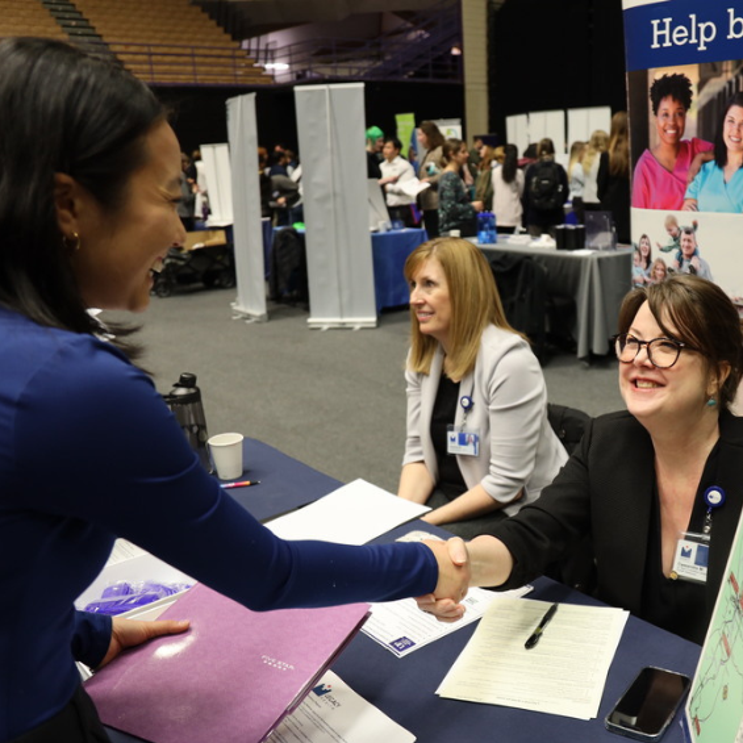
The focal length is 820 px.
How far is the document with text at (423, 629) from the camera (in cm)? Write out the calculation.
Edge pixels: (369, 616), (531, 590)
True size ≈ 27.7 cm
Size in the image = √((531 − 369)² + (616 − 590)²) = 164 px
Depth = focal length × true size / size in the image = 820 × 27.7 / 164 = 138.5 cm
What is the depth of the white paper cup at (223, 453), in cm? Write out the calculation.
Edge pixels: (226, 432), (226, 481)
True size ≈ 11.9 cm
Size in the image = 481 − 432 = 49 px
Depth = focal length × true size / size in the image = 820 × 11.9 / 49 = 199.1 cm
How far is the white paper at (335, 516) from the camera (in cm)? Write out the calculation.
Edge pixels: (264, 525), (425, 508)
True size ≈ 35.3 cm
Size in the image = √((425 − 264)² + (525 − 508)²) = 162 px
Depth = focal length × true size / size in the image = 820 × 35.3 / 162 = 178.7 cm
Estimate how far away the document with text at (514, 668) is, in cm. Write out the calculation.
Edge pixels: (435, 692), (628, 615)
True size ≈ 31.8 cm
Size in the image = √((628 − 435)² + (692 − 615)²) = 208 px
Depth = focal length × true size / size in the image = 820 × 31.8 / 208 = 125.4 cm
